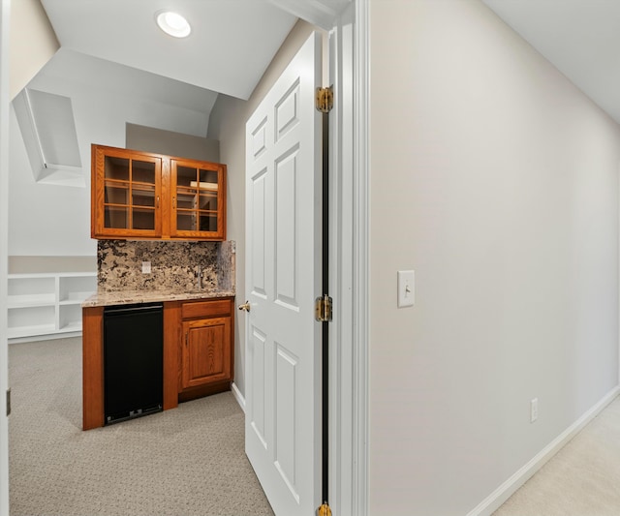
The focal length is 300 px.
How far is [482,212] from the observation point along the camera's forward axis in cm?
139

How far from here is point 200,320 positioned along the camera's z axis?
8.41 feet

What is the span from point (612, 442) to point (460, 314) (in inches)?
71.7

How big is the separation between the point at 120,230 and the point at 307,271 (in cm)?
215

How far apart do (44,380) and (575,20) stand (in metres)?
4.86

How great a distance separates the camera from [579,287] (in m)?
2.05

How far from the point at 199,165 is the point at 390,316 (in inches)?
96.8

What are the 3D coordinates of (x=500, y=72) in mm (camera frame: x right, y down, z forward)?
(934, -913, 1451)

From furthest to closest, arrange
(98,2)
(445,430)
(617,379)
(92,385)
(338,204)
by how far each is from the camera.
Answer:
(617,379), (92,385), (98,2), (445,430), (338,204)

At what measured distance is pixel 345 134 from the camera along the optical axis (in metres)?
1.03

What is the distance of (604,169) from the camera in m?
2.32

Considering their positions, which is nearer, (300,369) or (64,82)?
(300,369)

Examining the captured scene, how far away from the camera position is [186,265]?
3.12 m

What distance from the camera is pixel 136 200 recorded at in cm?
260

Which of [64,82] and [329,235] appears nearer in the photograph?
[329,235]

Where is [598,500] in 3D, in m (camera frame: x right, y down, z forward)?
(1.50, 1.26, 1.54)

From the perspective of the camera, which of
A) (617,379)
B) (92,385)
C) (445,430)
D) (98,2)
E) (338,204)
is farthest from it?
(617,379)

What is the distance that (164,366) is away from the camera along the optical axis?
2.39 metres

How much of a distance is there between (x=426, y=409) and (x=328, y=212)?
2.93 feet

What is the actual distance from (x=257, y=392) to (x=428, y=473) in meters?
0.94

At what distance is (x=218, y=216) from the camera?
2.94 m

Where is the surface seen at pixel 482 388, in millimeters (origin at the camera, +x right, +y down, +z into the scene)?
(827, 625, 1414)

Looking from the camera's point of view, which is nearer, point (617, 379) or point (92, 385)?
point (92, 385)
